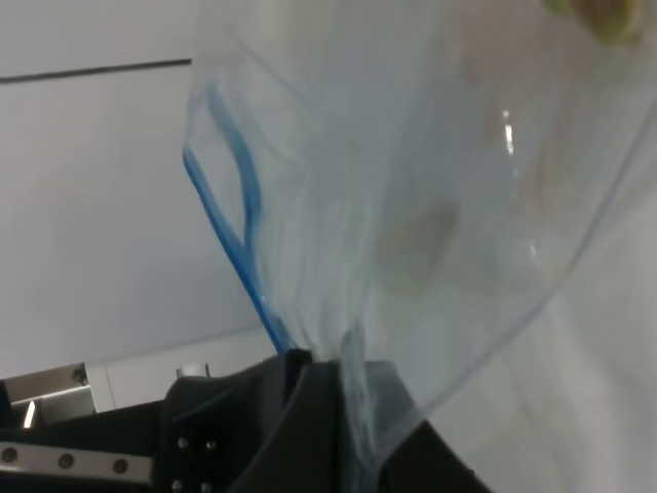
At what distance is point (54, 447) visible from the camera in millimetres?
89

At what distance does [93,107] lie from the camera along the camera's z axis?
0.71 m
